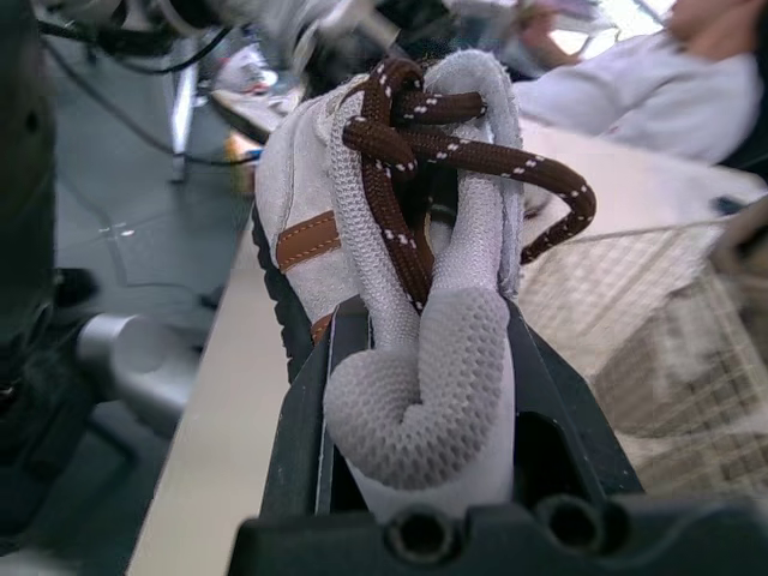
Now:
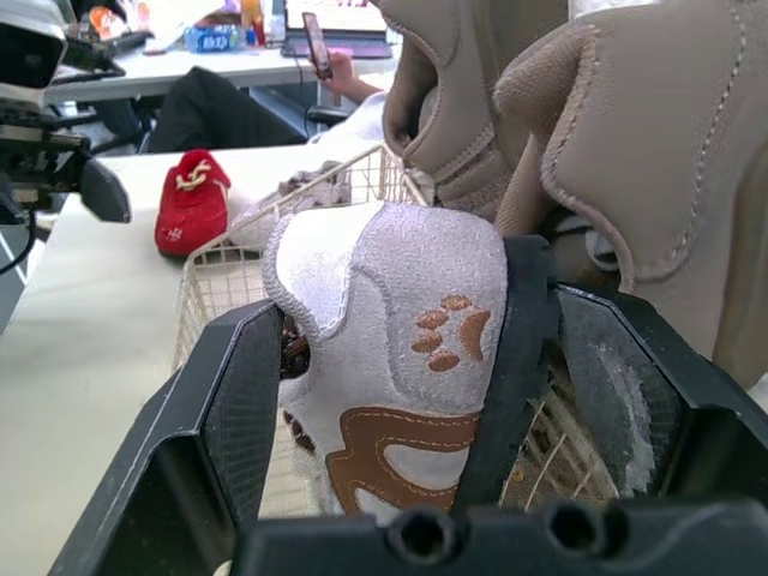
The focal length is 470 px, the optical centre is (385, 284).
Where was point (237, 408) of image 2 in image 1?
on the gripper
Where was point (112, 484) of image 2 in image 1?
on the gripper
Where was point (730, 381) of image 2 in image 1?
on the gripper
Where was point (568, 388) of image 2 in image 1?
on the gripper
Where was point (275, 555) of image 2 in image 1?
on the gripper
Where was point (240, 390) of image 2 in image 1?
on the gripper
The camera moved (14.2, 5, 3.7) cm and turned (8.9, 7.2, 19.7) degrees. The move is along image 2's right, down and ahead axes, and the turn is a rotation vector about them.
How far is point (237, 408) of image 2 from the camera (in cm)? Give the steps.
Match in image 1: it moves with the camera, so can't triangulate
Depth ≈ 7.3 cm
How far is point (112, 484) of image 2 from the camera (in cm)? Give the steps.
Match in image 1: it moves with the camera, so can't triangulate
Depth ≈ 5.7 cm
